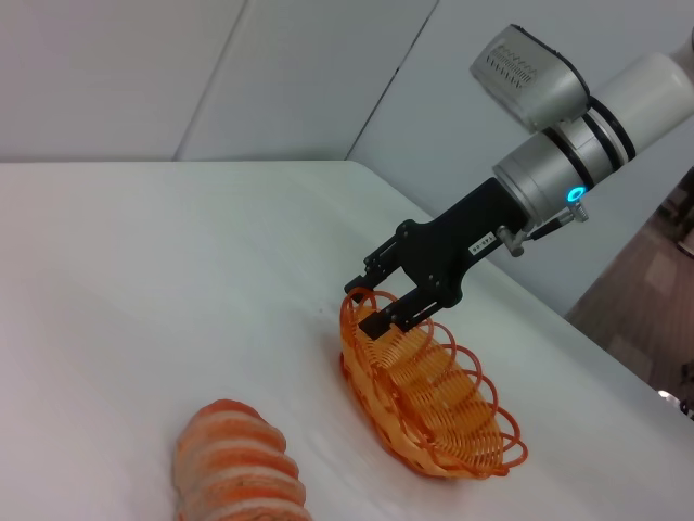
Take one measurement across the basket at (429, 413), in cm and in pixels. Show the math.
Physical size: about 15.0 cm
Edge pixels: (361, 289), (478, 479)
Size in the image = sqrt((478 - 361)^2 + (479 - 289)^2) = 223 px
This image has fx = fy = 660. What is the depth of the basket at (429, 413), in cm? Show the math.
Distance = focal length * physical size / size in the image = 660 * 15.0 / 223 = 44.4 cm
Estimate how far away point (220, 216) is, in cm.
60.6
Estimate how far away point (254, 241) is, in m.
0.599
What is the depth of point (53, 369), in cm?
35.6
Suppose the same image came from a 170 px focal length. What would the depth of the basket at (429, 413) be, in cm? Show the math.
Distance = focal length * physical size / size in the image = 170 * 15.0 / 223 = 11.4 cm
